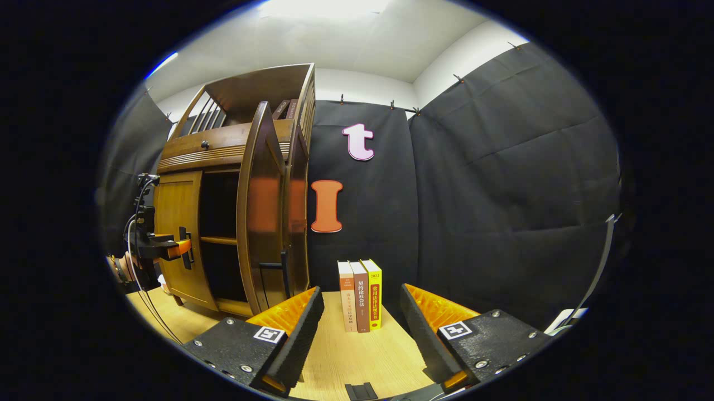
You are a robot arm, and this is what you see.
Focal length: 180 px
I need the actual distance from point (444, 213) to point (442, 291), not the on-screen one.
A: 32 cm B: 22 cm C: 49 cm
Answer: C
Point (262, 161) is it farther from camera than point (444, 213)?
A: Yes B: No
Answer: B
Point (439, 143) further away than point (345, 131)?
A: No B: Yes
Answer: A
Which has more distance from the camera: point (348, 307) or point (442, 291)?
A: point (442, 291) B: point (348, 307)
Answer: A
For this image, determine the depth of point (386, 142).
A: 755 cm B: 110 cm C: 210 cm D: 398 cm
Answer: B
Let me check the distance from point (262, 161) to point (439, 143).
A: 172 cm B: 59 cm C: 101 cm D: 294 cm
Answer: C
